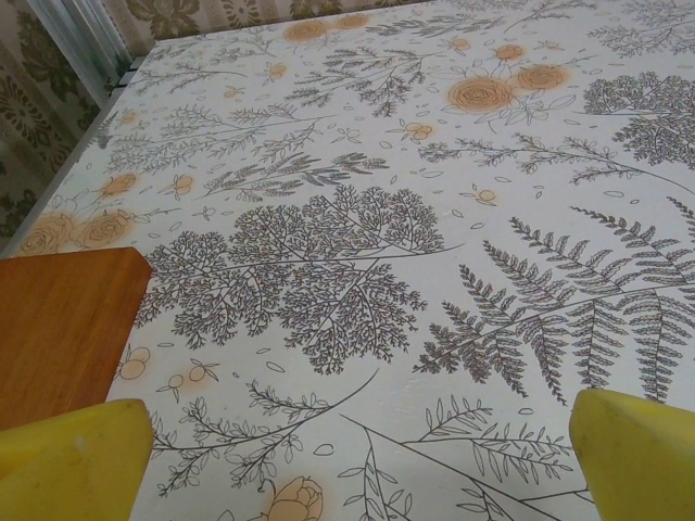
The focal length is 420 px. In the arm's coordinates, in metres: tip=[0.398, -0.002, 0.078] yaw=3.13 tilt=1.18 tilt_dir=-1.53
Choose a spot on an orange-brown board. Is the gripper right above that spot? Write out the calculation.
Orange-brown board: pixel (60, 326)
Going straight down, the gripper lands at: (383, 486)
Gap right in the picture ≈ -0.135 m
Gap up in the picture ≈ 0.063 m
Picture right, in the arm's axes = (cos(yaw), sin(yaw)) = (cos(3.13), sin(3.13)) = (-1.000, 0.012)
Picture up, in the arm's axes = (-sin(yaw), cos(yaw)) = (-0.012, -1.000)
Move = gap right × picture right + gap up × picture up = -0.135 × (-1.000, 0.012) + 0.063 × (-0.012, -1.000) = (0.134, -0.065) m
New position = tip + move = (0.398, -0.002) + (0.134, -0.065) = (0.532, -0.067) m
Length of the move = √(0.134² + (-0.065)²) = 0.149 m
Lined up (within 0.02 m)? 0.149 ≥ 0.02, so no
